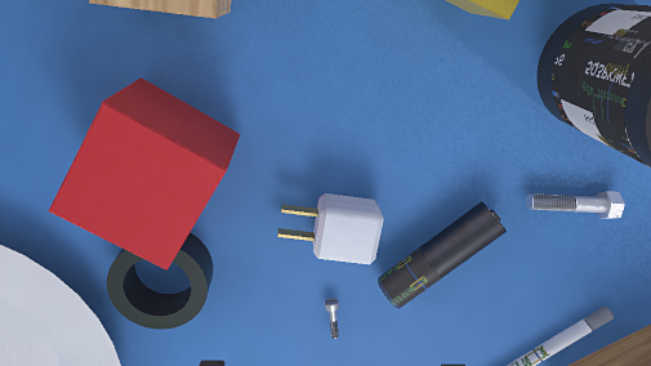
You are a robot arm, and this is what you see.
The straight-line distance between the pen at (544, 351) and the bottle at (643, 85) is 17.2 cm.
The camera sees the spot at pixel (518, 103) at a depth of 24.4 cm.
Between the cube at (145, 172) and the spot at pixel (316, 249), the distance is 8.8 cm.
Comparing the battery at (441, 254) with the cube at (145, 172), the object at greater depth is the battery.
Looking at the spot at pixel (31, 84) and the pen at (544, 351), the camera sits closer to the spot at pixel (31, 84).
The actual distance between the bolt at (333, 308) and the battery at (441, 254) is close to 6.3 cm.
